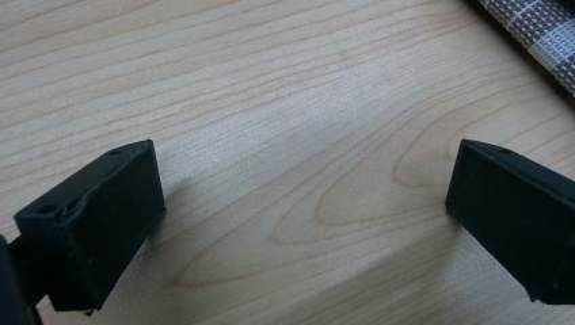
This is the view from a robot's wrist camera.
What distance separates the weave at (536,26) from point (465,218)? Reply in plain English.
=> The segment joining the weave at (536,26) and point (465,218) has a length of 84 millimetres.
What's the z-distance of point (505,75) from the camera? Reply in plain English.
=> Measured from the camera, point (505,75) is 120 millimetres away.
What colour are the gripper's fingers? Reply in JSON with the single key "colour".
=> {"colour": "black"}
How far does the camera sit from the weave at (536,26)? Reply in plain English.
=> From where the picture was taken, the weave at (536,26) is about 109 millimetres away.
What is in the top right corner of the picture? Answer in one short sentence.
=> It is a piece of woven, checked fabric.
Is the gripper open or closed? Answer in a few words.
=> It is open.
